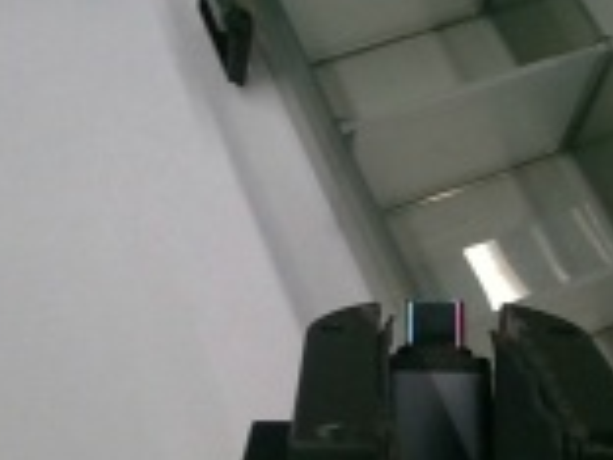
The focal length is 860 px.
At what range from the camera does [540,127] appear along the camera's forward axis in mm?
206

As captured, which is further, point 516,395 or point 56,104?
point 56,104

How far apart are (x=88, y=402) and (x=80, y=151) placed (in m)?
0.07

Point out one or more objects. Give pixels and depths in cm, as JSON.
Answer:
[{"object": "small dark block", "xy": [438, 410], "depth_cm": 8.7}]

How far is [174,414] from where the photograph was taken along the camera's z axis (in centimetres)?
19.2

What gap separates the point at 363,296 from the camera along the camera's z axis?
0.673 ft

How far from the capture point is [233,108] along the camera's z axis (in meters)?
0.23

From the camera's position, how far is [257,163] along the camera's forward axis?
0.734ft

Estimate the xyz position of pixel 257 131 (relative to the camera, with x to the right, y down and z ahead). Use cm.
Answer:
(-1.2, -2.5, 22.8)

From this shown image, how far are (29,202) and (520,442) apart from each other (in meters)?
0.17

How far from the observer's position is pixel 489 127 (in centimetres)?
19.7

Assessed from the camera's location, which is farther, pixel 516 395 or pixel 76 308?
pixel 76 308

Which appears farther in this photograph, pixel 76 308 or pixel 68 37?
pixel 68 37

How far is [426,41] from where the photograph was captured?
24.0 cm

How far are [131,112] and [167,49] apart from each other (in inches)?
0.87

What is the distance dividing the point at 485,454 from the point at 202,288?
12.8 centimetres

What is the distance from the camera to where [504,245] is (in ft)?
0.69

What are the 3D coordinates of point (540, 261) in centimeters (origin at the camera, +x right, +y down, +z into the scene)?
(5.8, 0.8, 20.8)
